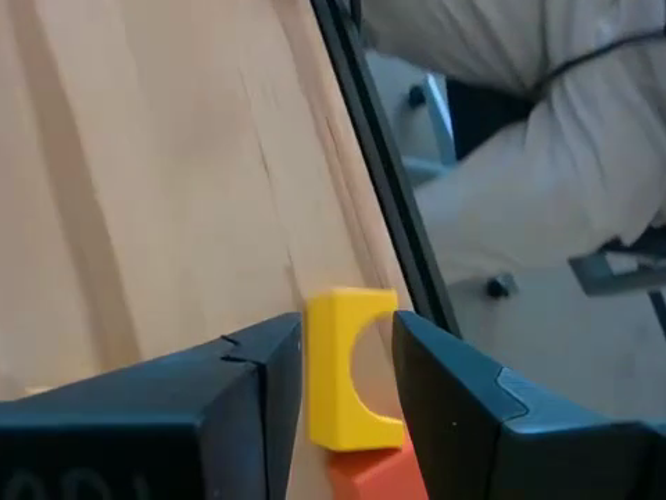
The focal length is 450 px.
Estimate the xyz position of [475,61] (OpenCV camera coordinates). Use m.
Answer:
(0.206, -0.274, 0.666)

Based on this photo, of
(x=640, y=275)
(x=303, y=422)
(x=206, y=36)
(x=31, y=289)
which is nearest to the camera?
(x=31, y=289)

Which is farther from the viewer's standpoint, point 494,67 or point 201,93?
point 494,67

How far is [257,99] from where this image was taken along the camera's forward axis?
215mm

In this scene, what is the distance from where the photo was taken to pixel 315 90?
0.755 ft

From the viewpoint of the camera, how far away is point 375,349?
0.21 m

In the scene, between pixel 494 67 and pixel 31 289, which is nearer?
pixel 31 289

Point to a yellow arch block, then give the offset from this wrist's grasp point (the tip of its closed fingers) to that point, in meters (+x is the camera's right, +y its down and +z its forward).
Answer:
(344, 375), offset (0.001, 0.029, 0.065)

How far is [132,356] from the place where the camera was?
16.7 cm

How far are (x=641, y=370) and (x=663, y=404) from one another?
0.436 ft

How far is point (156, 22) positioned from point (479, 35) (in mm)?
549

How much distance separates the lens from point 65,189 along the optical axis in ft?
0.56

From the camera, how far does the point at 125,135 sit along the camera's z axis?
18.5 cm

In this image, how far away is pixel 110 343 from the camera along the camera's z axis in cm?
16.5

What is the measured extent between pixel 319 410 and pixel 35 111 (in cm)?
16.6

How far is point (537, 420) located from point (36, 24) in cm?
22.7

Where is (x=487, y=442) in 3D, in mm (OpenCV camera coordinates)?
(21, 26, 62)

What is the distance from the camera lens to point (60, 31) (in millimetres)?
184
